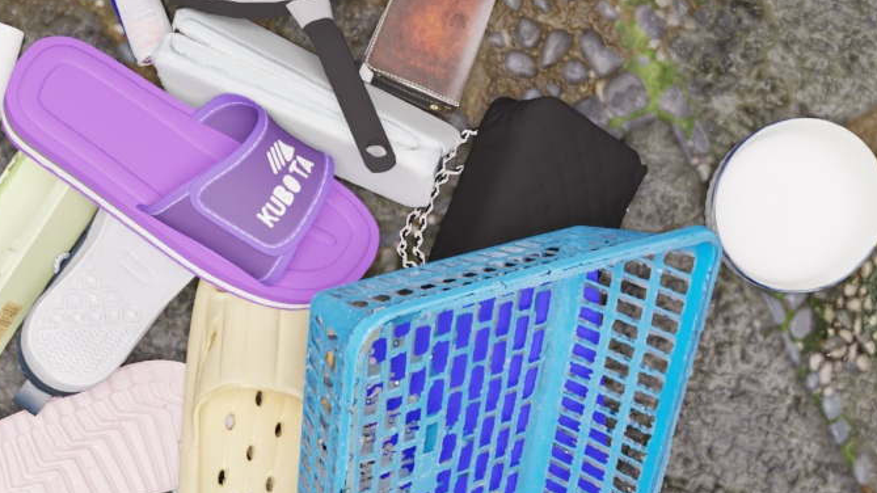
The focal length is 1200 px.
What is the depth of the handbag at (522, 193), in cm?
84.6
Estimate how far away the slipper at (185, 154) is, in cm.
77.4
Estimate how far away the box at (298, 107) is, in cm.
81.5
